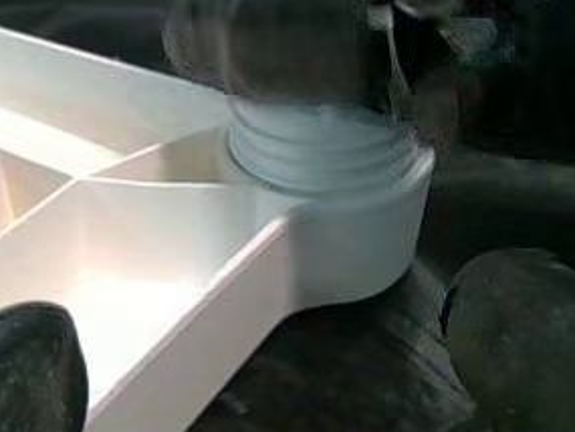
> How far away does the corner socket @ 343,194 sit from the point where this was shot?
roughly 15.7 cm
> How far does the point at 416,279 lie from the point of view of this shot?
roughly 18.5 cm
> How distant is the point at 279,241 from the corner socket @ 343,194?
roughly 1.6 cm
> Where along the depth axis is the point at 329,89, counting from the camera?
roughly 14.6 cm
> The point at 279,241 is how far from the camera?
roughly 15.1 cm
